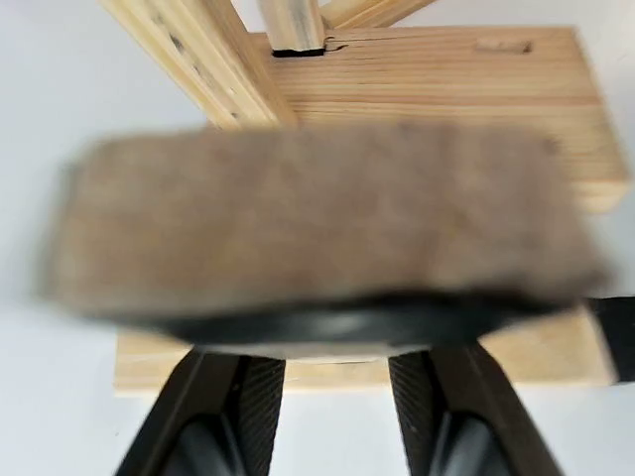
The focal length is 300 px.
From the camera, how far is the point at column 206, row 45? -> Roughly 11.5 cm from the viewpoint.
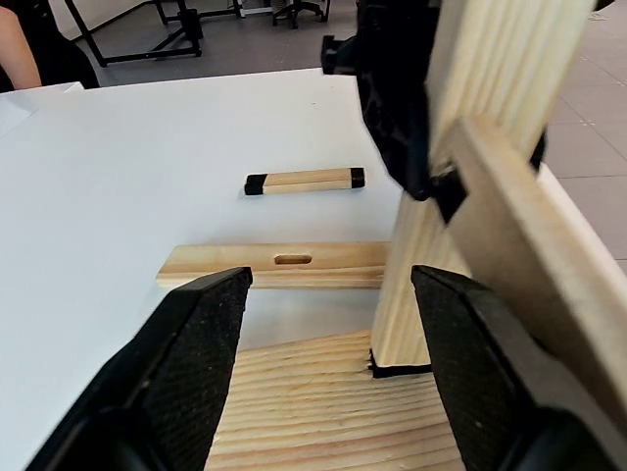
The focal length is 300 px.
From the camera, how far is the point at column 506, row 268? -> Roughly 7.2 cm from the viewpoint.
